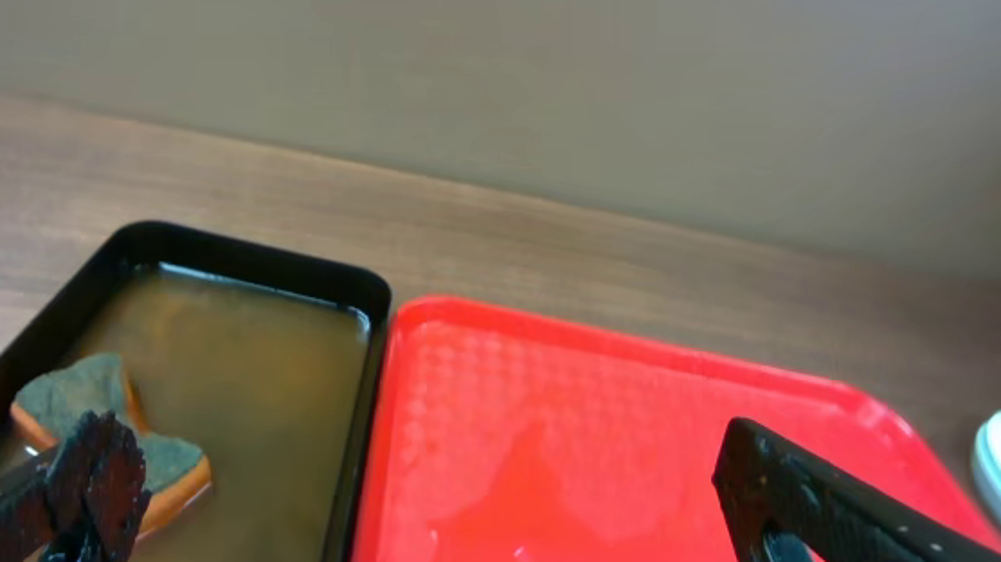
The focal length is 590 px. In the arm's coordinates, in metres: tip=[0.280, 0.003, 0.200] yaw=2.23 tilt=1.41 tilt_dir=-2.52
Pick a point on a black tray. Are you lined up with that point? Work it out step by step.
Black tray: at (148, 244)
Spot straight below the gripper: below the image
Error right in the image ≈ -0.151 m
Error up in the image ≈ 0.259 m
Image right, in the arm's axes = (cos(yaw), sin(yaw)) = (cos(2.23), sin(2.23)) = (-0.612, 0.790)
Image up, in the arm's axes = (-sin(yaw), cos(yaw)) = (-0.790, -0.612)
Move = error right × image right + error up × image up = -0.151 × (-0.612, 0.790) + 0.259 × (-0.790, -0.612) = (-0.112, -0.278) m
New position = tip + move = (0.280, 0.003) + (-0.112, -0.278) = (0.168, -0.275) m
Length of the move = √((-0.112)² + (-0.278)²) = 0.300 m
Lined up (within 0.02 m)? 0.300 ≥ 0.02, so no
